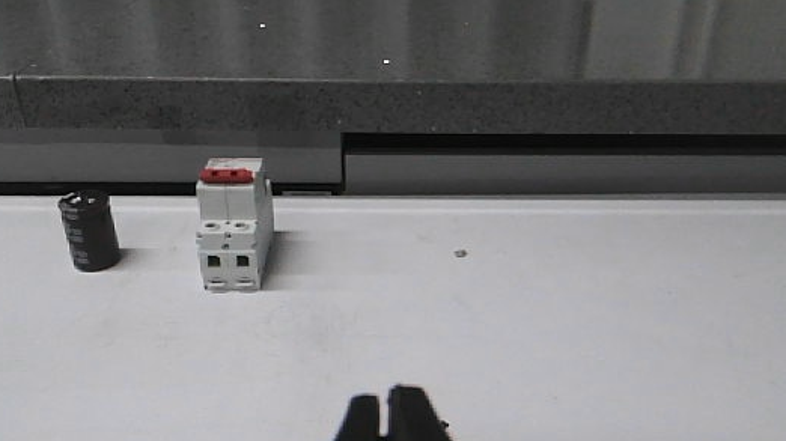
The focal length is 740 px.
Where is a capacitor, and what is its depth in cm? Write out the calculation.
Pixel: (85, 209)
Endpoints: (81, 190), (97, 270)
Apparent span = √((97 − 81)² + (270 − 190)²) = 82 px
Physical span ≈ 5.3 cm
Distance = focal length × physical span ÷ apparent span = 740 × 5.3 ÷ 82 = 47.8 cm
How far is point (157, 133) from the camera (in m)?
0.557
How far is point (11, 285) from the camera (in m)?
0.478
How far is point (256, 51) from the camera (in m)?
0.593
